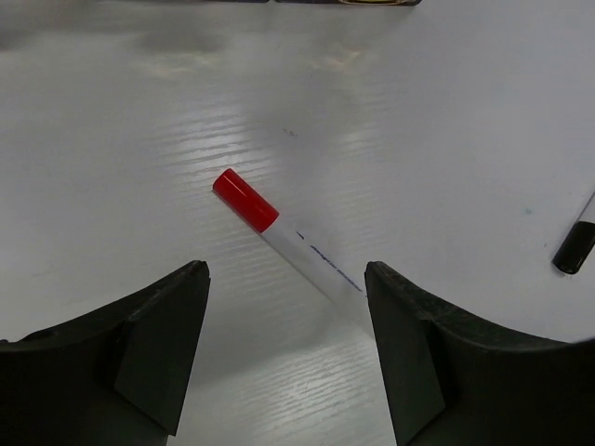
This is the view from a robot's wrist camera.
Tell me how far into the scene the white red-capped pen seen at (279, 243) sits, measured from the camera. No need to be exact. If something is missing from the image, reply "n/a".
17 centimetres
